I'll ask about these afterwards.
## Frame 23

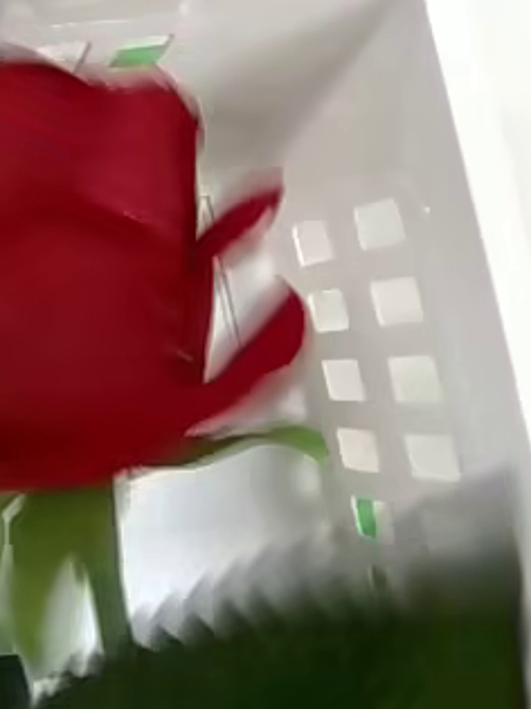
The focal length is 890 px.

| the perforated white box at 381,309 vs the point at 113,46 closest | the point at 113,46 |
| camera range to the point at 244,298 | 334 mm |
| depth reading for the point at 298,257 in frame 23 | 331 mm |
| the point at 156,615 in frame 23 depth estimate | 319 mm |
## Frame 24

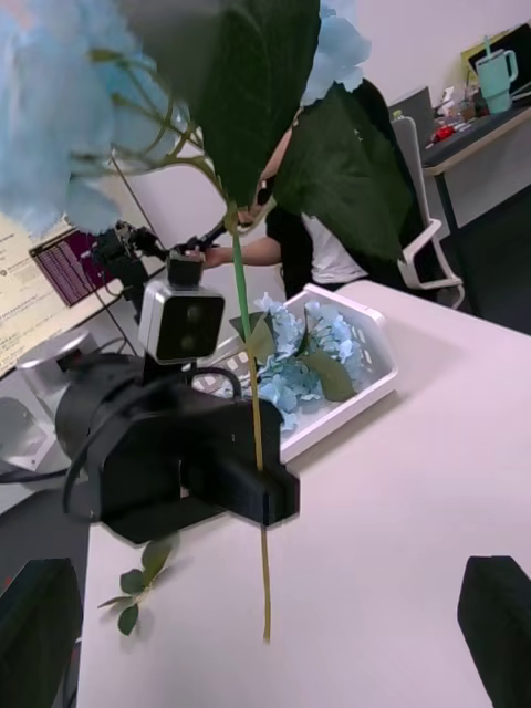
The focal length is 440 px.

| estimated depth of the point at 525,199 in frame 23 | 399 mm |
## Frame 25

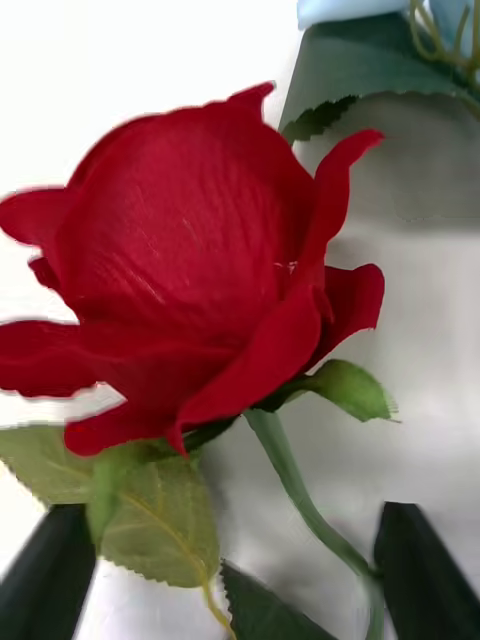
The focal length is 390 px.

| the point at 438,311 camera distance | 125 mm |
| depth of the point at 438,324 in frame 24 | 745 mm |
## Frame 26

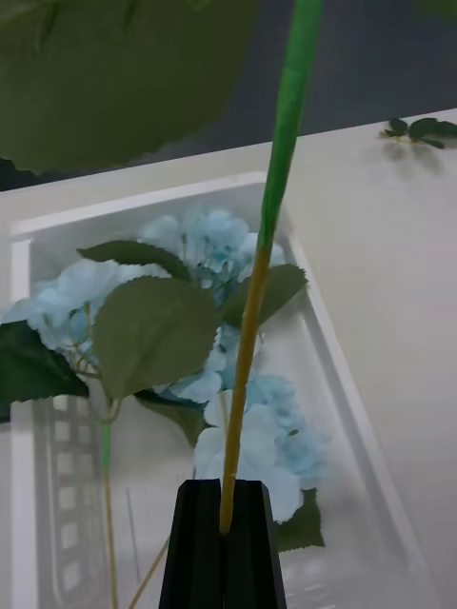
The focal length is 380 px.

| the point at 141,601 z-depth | 302 mm |
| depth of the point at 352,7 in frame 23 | 253 mm |
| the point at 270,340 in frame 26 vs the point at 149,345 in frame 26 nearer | the point at 149,345 in frame 26 |
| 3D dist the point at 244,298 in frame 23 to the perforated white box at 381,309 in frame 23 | 58 mm |
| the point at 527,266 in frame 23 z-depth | 255 mm |
